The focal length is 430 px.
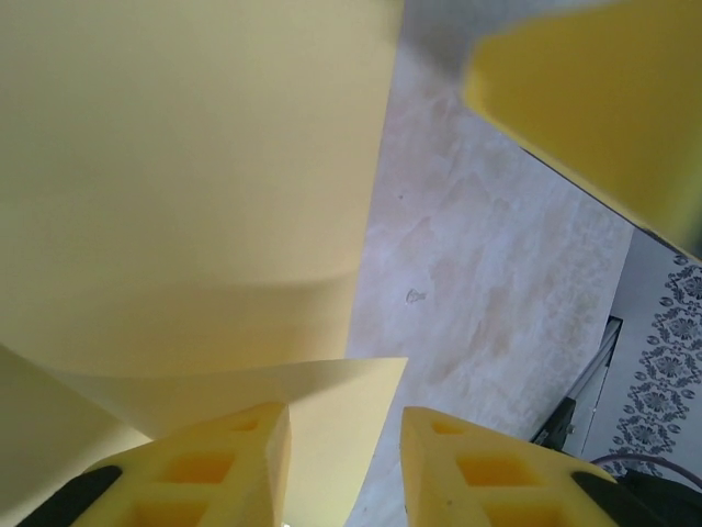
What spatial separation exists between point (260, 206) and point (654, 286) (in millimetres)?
645

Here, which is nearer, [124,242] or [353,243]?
[124,242]

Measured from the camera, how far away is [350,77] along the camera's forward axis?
0.112 m

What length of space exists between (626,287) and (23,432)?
2.264 ft

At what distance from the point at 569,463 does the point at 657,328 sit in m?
0.658

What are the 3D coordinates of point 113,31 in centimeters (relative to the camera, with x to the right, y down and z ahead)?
(-3.8, -3.9, 7.1)

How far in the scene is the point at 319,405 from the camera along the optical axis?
0.143 metres

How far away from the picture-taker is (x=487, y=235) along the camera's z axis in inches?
7.88

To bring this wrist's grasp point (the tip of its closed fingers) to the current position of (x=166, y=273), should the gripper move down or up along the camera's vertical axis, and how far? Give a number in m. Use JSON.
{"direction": "up", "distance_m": 0.033}

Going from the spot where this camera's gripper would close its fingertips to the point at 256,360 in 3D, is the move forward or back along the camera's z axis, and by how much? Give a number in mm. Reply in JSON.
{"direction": "forward", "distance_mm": 23}

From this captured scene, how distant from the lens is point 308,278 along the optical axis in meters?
0.122

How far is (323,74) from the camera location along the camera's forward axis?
0.344 ft

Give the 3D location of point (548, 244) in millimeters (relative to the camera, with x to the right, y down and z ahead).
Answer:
(129, -14, 271)

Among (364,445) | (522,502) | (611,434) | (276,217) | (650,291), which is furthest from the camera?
(611,434)

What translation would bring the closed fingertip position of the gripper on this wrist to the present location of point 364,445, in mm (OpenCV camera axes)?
(7, 37, 78)

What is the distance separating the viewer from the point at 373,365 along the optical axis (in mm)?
159

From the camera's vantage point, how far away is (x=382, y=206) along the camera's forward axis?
0.137 meters

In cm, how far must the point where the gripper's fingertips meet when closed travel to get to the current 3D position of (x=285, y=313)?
3.7

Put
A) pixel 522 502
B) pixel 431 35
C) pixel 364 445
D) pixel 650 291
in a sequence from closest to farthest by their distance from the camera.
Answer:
pixel 522 502, pixel 431 35, pixel 364 445, pixel 650 291

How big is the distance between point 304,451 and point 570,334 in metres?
0.334

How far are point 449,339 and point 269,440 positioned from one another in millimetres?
143

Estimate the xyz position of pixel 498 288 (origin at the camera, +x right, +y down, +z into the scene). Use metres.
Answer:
(0.082, 0.011, 0.228)

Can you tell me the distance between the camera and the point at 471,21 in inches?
5.64

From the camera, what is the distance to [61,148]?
71 millimetres

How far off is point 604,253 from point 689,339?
292 mm

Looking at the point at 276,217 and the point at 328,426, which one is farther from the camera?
the point at 328,426
